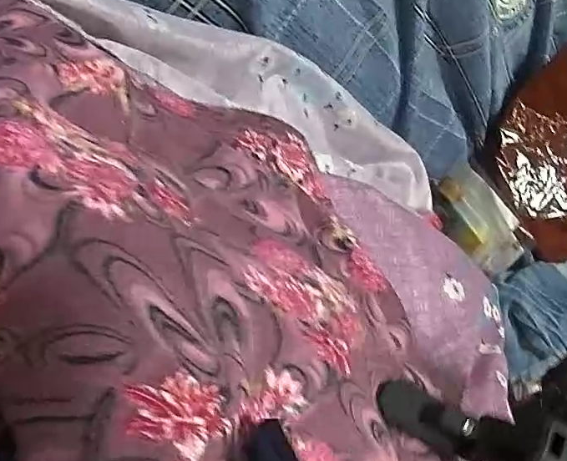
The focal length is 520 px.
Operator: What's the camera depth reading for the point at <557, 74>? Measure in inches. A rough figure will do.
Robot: Around 22 inches
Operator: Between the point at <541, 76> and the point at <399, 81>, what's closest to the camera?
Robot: The point at <399, 81>
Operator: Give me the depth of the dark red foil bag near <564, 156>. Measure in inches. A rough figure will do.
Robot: Around 23 inches
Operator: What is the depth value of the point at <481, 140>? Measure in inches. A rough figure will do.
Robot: Around 24 inches
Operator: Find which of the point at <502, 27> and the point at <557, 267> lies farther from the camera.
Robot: The point at <557, 267>
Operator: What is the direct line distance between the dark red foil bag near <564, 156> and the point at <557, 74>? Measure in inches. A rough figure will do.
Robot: Around 4 inches
